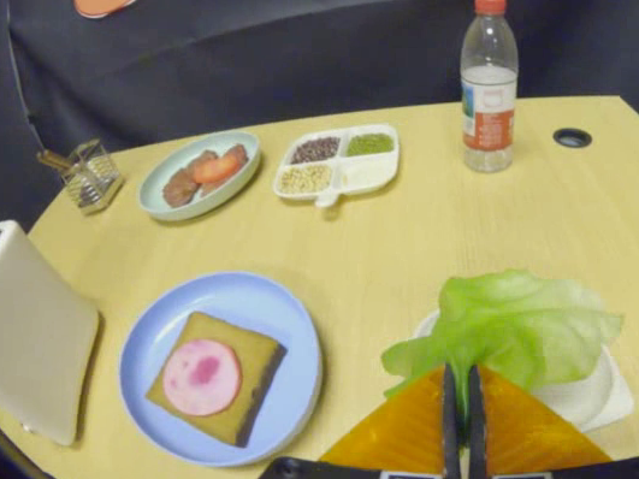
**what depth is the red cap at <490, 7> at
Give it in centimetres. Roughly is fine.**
29 cm

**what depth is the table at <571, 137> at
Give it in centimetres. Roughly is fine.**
44 cm

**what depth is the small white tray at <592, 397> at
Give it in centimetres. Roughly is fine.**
18 cm

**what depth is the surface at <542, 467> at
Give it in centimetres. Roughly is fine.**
7 cm

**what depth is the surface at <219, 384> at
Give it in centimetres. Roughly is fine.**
28 cm

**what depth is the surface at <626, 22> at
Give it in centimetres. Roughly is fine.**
46 cm

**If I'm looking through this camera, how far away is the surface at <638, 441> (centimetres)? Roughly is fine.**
16 cm

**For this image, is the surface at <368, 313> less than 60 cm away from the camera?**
yes

